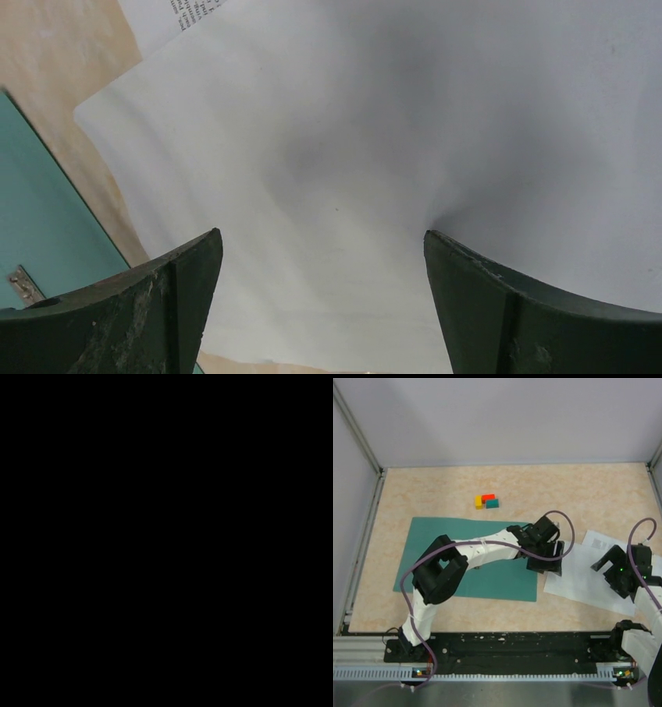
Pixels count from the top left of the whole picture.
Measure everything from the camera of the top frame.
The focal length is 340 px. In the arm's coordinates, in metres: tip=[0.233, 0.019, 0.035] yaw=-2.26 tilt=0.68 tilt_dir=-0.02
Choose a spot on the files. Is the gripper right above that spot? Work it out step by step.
Files: pixel (376, 155)
Spot straight below the gripper: (343, 216)
Error right in the picture ≈ 0.015 m
Error up in the picture ≈ 0.033 m
Picture right, in the arm's axes = (cos(yaw), sin(yaw)) = (cos(-2.26), sin(-2.26)) = (-0.636, -0.772)
Picture up, in the arm's axes = (-sin(yaw), cos(yaw)) = (0.772, -0.636)
Move = error right × picture right + error up × picture up = 0.015 × (-0.636, -0.772) + 0.033 × (0.772, -0.636) = (0.016, -0.033) m
Goal = tip + move = (0.233, 0.019) + (0.016, -0.033) = (0.249, -0.014) m
Distance to move = √(0.016² + (-0.033)²) = 0.037 m
Lined up (within 0.02 m)? 0.037 ≥ 0.02, so no
